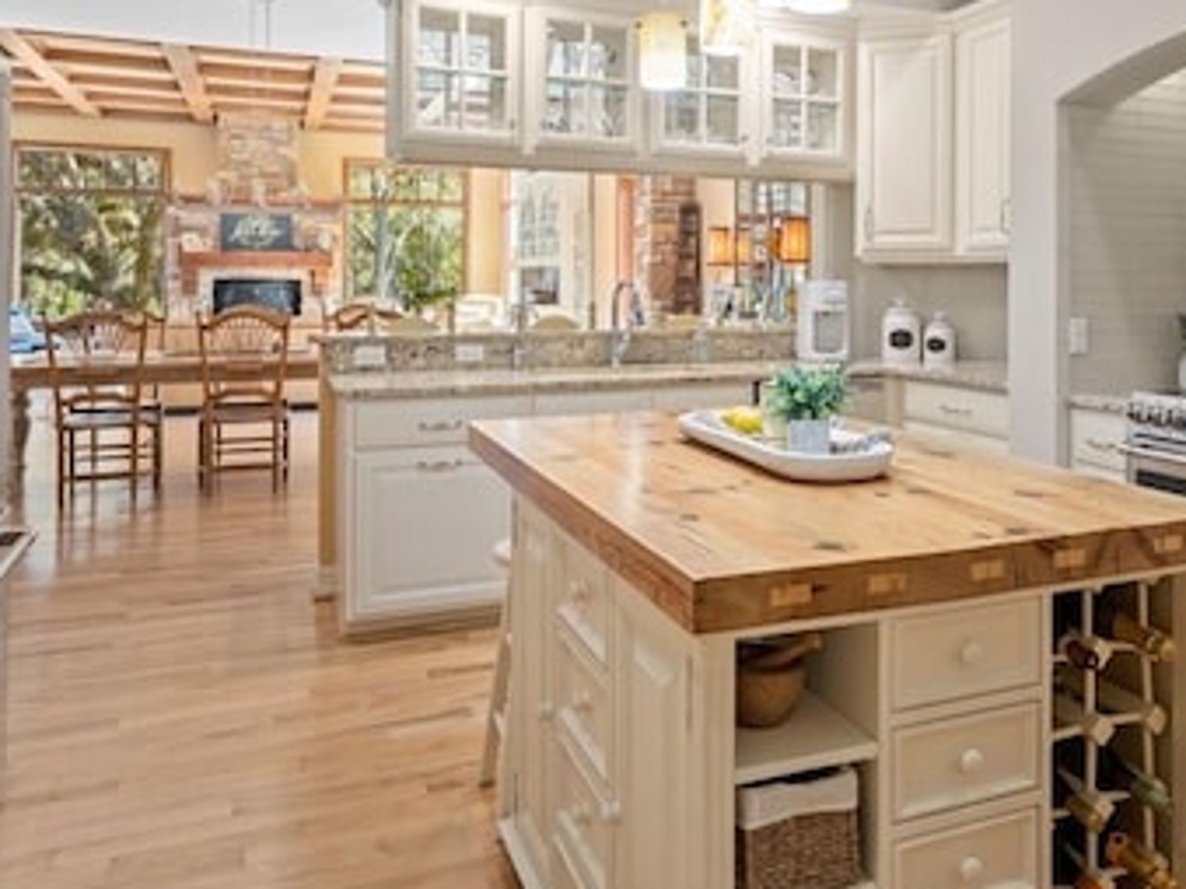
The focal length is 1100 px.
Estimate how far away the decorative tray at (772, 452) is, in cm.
202.9
